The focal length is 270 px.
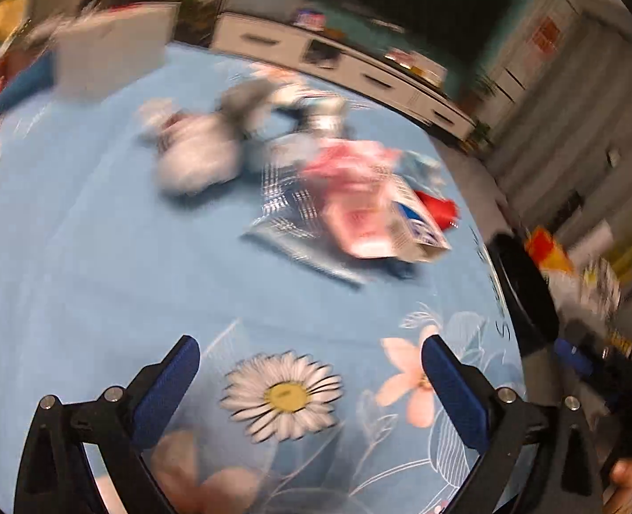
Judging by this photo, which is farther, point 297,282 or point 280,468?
point 297,282

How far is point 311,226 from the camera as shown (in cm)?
20.9

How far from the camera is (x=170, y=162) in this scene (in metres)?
0.172

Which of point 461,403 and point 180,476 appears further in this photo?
point 180,476

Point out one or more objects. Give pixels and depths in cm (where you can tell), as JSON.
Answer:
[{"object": "blue flowered tablecloth", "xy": [77, 251], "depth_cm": 14.1}, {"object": "pink wrapper", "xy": [356, 185], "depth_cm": 19.7}, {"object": "white box", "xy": [113, 52]}, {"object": "red packet", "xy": [438, 207], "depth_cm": 27.9}, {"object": "silver foil bag", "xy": [285, 216], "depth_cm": 20.6}]

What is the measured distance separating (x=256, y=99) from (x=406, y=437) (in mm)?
279

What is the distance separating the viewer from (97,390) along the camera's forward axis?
10.5cm

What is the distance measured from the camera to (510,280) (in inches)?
17.93

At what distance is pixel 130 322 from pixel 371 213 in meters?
0.197

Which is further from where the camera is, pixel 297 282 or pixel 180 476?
pixel 297 282

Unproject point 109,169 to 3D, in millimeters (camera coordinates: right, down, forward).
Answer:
(-190, -82, 188)

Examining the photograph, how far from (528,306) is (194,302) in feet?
1.898

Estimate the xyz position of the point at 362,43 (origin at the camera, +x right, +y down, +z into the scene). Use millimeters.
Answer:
(359, -1591, 1545)

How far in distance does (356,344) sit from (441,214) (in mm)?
176

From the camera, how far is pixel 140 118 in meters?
0.240

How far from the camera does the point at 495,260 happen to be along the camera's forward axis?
13.35 inches

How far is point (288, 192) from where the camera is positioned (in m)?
0.206

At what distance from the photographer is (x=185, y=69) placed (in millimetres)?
344
